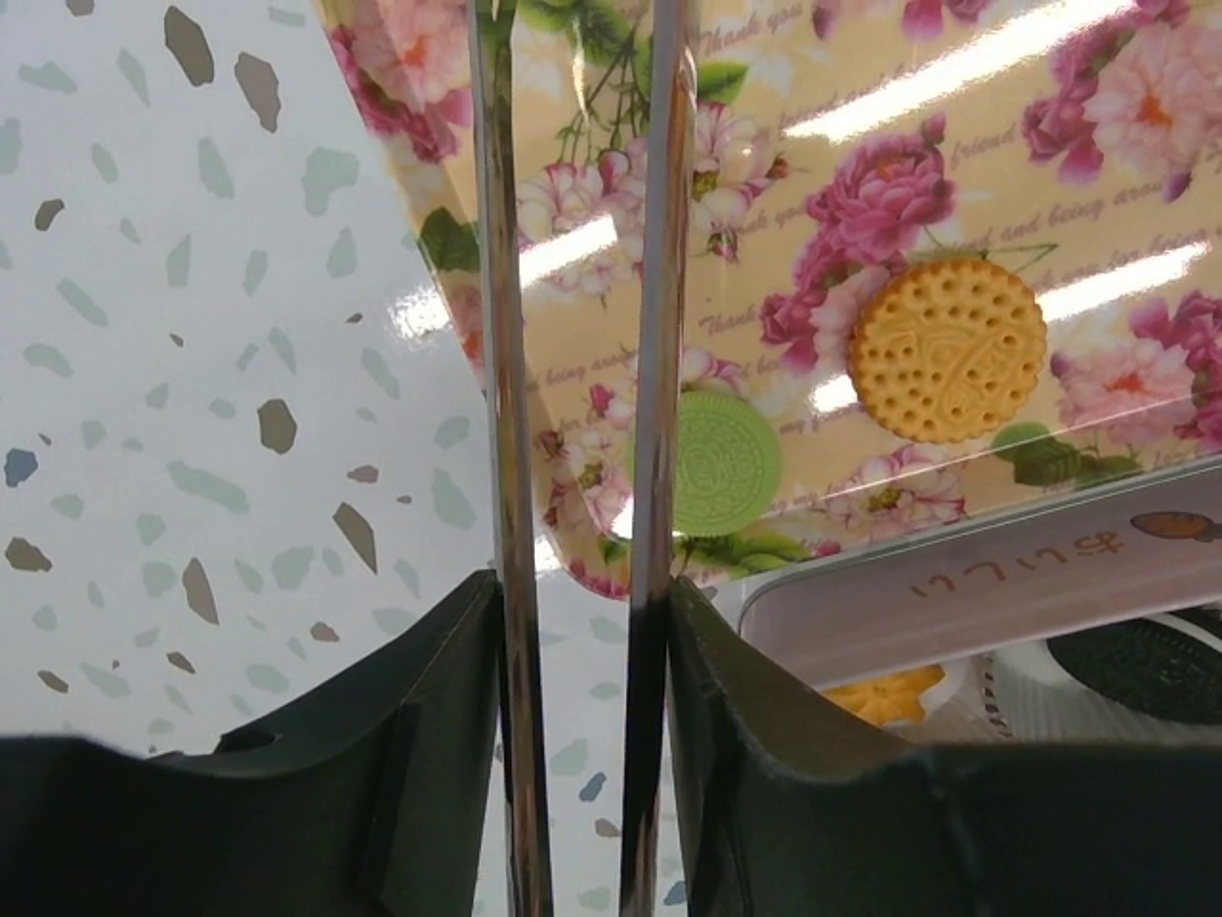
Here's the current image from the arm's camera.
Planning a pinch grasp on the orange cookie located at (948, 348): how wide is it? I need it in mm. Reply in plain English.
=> The physical width of the orange cookie located at (948, 348) comes out to 47 mm.
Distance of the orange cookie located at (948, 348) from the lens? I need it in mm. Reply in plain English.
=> Looking through the camera, the orange cookie located at (948, 348) is about 188 mm away.
